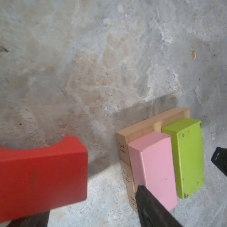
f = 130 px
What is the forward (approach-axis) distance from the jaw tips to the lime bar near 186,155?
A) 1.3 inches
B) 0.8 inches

B) 0.8 inches

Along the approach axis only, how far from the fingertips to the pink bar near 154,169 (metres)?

0.008 metres.

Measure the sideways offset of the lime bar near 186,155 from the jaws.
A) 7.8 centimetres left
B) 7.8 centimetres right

B) 7.8 centimetres right

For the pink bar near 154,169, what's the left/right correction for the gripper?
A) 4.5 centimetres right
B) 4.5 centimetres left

A) 4.5 centimetres right

